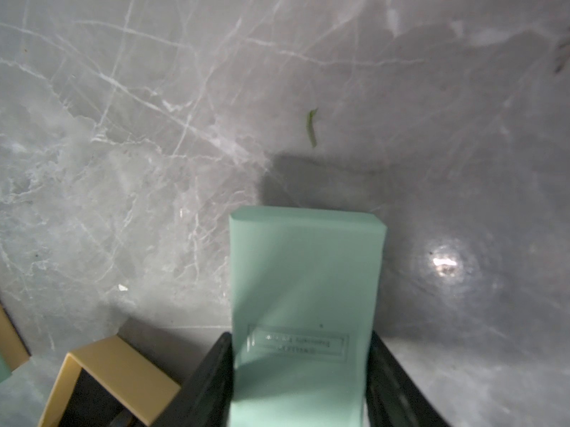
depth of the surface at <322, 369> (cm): 8.2
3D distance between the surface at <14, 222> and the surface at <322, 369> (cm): 19.6
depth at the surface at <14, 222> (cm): 15.1
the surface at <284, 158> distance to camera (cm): 9.4
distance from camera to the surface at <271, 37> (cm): 8.5
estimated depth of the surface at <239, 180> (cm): 10.2
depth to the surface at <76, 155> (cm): 12.5
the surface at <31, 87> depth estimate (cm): 12.2
